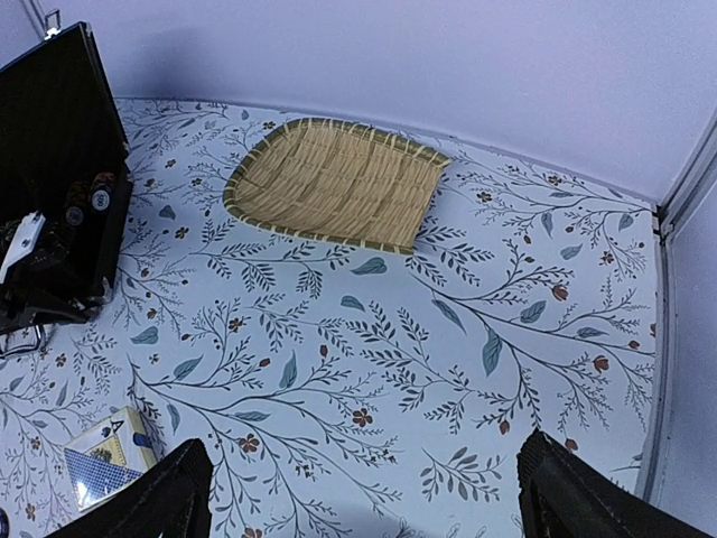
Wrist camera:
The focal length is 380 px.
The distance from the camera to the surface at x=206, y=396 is 28.9 centimeters.
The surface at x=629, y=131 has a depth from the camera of 33.3 centimeters.
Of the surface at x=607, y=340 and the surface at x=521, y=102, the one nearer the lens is the surface at x=607, y=340.
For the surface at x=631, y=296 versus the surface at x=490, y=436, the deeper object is the surface at x=631, y=296.
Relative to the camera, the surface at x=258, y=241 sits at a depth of 37.3 centimeters.
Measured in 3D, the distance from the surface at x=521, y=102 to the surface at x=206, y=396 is 43.4 centimeters.
